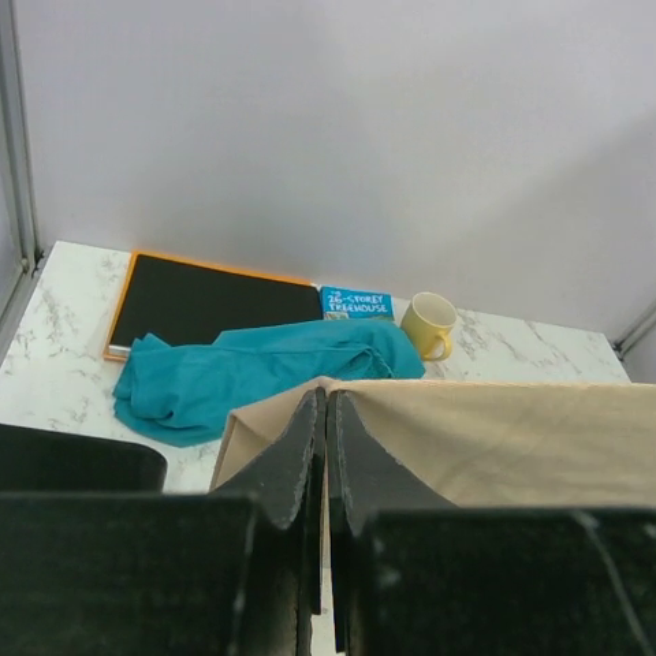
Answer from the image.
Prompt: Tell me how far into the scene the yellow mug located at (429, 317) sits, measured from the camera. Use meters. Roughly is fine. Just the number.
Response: 0.91

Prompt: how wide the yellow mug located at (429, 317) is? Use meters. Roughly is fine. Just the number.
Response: 0.08

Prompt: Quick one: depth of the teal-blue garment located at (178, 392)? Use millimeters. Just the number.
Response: 675

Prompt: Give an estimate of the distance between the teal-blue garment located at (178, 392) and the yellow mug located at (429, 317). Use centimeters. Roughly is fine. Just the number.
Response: 44

